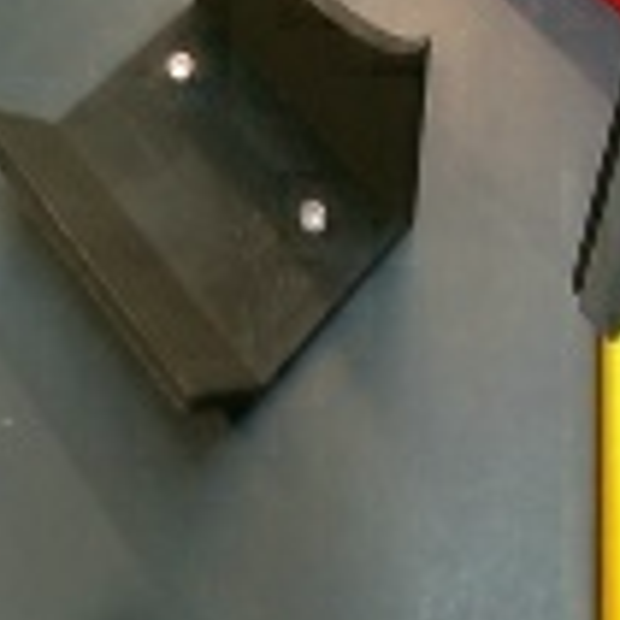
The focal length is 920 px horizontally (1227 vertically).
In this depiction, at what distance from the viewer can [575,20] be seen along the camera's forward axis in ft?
1.24

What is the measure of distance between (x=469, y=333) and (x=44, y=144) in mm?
160

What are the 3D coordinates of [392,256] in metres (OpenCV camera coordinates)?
(0.030, -0.015, 0.336)

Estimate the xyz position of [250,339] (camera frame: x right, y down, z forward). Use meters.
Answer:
(-0.020, 0.007, 0.317)

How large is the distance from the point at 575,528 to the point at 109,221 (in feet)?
0.57

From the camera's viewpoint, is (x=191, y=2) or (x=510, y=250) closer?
(x=510, y=250)

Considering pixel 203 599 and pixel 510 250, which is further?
pixel 510 250

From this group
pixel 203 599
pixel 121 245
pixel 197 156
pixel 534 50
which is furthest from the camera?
pixel 534 50

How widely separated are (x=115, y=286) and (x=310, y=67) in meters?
0.09

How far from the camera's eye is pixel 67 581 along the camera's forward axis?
295 millimetres

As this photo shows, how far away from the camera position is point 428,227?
340mm

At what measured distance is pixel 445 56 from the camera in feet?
1.22

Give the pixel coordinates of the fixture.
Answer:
(209, 186)

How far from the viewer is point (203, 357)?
29.8 centimetres

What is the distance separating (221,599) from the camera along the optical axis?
0.29m

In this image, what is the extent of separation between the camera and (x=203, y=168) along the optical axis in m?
0.34

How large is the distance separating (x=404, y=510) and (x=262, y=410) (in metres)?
0.05

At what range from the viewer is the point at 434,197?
345 millimetres
